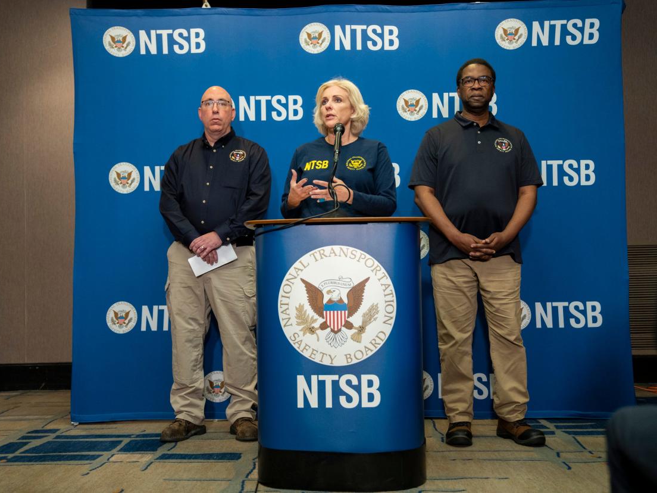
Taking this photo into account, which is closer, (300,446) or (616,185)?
(300,446)

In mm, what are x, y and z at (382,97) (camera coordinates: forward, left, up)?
(3674, -308, 842)

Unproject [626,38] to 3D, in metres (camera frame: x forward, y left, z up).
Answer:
(4.57, -2.10, 1.46)

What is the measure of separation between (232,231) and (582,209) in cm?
191

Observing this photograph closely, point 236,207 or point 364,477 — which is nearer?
point 364,477

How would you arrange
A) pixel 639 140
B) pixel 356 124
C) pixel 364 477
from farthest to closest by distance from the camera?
pixel 639 140 → pixel 356 124 → pixel 364 477

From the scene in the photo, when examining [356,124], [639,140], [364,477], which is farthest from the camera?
[639,140]

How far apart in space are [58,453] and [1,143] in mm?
2682

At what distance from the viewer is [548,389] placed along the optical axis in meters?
3.54

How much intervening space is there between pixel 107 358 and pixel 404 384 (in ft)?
6.64

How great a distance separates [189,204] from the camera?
133 inches

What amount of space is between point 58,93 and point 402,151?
262cm

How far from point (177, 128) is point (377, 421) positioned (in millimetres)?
2185

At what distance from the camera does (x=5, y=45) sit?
4673 millimetres

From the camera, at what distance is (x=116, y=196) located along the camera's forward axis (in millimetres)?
3686

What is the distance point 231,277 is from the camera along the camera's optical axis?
338cm

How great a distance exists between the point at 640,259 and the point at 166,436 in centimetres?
339

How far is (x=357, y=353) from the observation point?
7.42 feet

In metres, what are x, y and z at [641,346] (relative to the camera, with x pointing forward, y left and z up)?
(4.54, -2.19, -0.70)

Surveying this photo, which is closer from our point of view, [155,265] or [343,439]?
[343,439]

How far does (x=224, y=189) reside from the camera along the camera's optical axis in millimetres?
3382

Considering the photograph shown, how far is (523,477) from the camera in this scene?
7.98 feet

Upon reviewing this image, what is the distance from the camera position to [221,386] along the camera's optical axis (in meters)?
3.65
